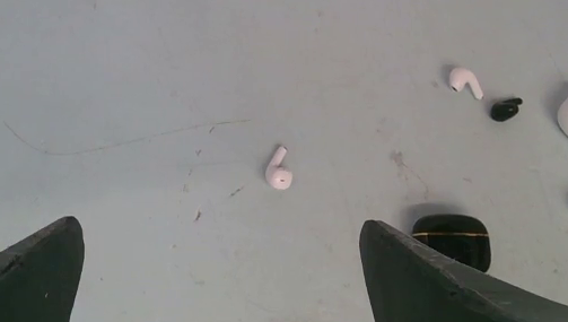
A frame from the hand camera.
Query: how far is pixel column 172, row 254 from pixel column 550, row 116 in real life
In centimeters, please.
Result: 31.5 centimetres
Query: how far is pixel column 334, row 42 from pixel column 540, row 111 in real life
In centimeters, please.
Result: 17.3 centimetres
Query: how far is pixel column 36, row 292 from pixel column 271, row 254 in real life
In centimeters, please.
Result: 22.3 centimetres
Query: Distance of pixel column 172, row 254 from the lens, in centimeters?
Result: 31.1 centimetres
Query: Relative to pixel column 36, row 292, how far back does pixel column 334, row 42 sit, in centimeters?
Result: 27.1 centimetres
Query: I need to know: is pixel column 540, row 111 over 20 centimetres from the camera? Write 1 for yes and 0 for no.
Result: 1
